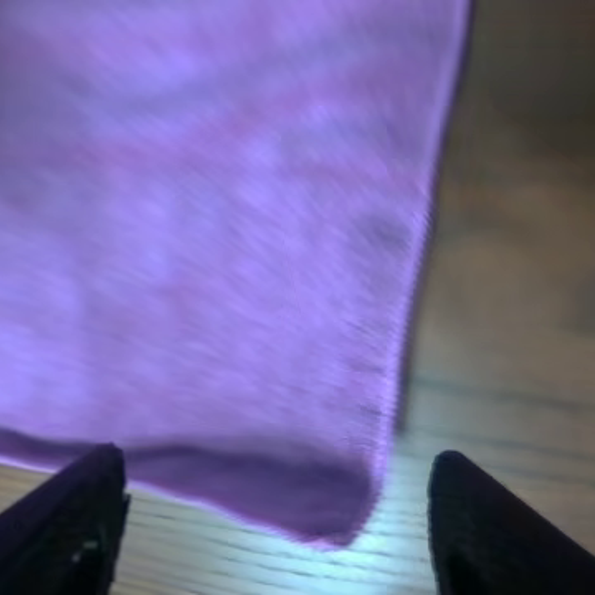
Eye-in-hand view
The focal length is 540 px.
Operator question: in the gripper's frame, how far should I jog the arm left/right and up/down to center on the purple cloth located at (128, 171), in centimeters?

6.3 to the left and 2.6 up

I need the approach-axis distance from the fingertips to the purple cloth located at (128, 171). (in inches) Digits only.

6.0

